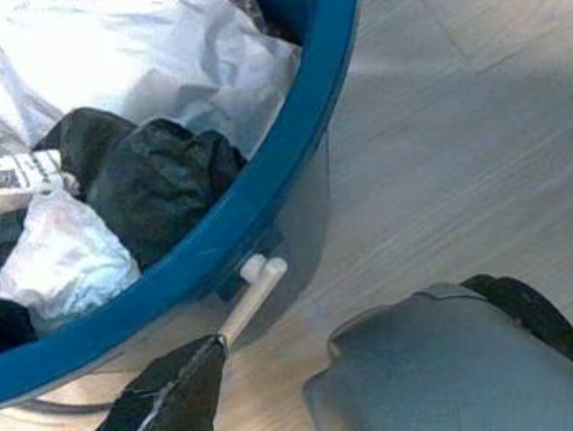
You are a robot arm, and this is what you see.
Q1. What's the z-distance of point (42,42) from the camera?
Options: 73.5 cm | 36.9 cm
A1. 36.9 cm

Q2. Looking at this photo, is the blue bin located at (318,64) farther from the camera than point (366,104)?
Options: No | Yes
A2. No

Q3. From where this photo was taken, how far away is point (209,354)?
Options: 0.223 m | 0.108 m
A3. 0.108 m

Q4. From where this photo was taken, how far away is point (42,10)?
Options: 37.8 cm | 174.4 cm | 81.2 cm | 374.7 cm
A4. 37.8 cm

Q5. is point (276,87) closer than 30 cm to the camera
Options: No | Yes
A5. No

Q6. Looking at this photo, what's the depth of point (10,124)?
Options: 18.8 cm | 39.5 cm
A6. 39.5 cm

